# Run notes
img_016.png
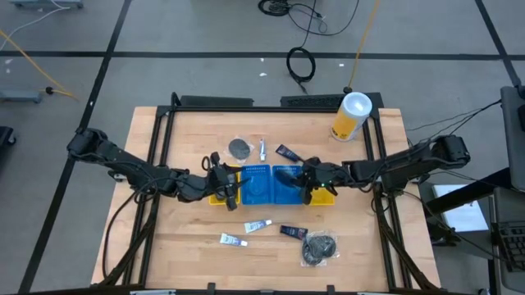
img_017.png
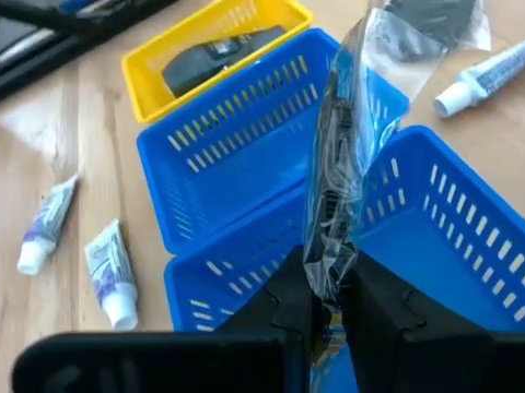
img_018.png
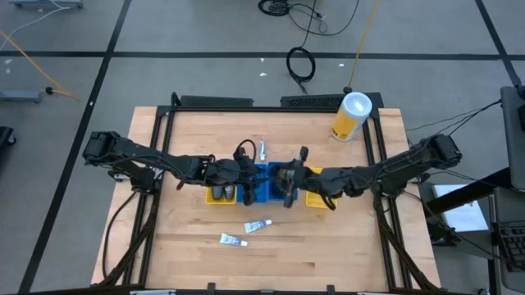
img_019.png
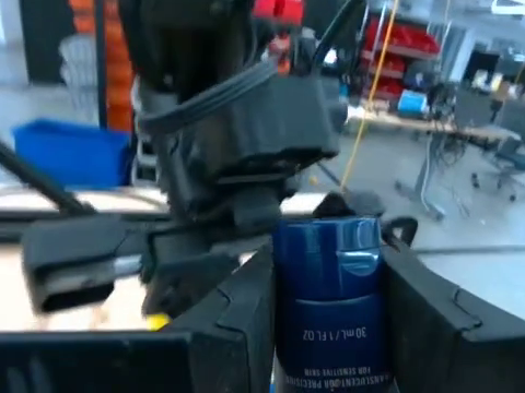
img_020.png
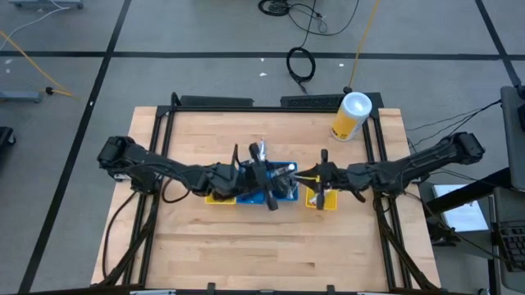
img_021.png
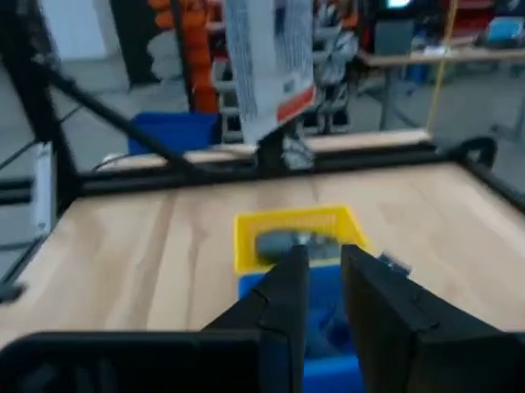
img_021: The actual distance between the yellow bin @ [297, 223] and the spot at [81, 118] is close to 3747 mm.
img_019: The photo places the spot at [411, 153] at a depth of 4467 mm.
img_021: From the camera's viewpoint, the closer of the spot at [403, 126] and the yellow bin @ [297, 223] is the yellow bin @ [297, 223].
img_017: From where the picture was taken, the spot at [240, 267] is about 194 mm away.
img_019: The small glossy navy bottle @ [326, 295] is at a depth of 82 mm.
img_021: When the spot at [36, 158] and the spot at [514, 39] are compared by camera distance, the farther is the spot at [514, 39].
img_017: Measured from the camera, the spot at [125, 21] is 499 mm away.
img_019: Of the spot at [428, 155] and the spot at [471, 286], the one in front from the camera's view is the spot at [471, 286].
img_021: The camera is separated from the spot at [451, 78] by 4509 mm.
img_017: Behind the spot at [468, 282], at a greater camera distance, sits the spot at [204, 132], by 96 mm.
